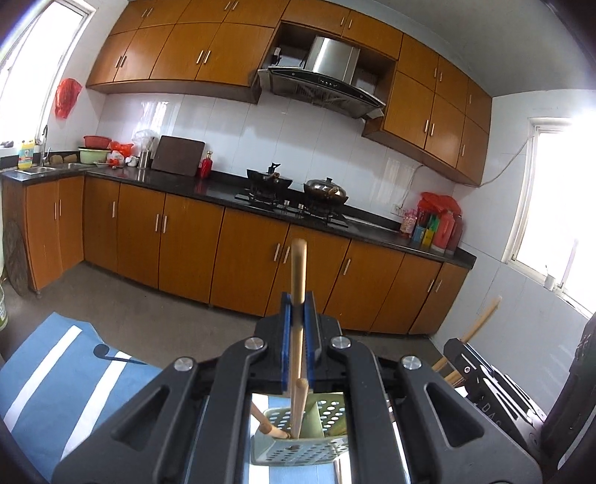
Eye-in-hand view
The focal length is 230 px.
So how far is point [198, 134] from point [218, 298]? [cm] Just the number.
130
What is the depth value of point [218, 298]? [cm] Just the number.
142
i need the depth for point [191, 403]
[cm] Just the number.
5
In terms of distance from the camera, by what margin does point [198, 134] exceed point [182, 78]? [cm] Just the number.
48
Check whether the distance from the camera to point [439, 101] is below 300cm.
yes
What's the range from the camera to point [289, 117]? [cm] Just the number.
164
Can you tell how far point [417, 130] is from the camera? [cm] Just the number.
138
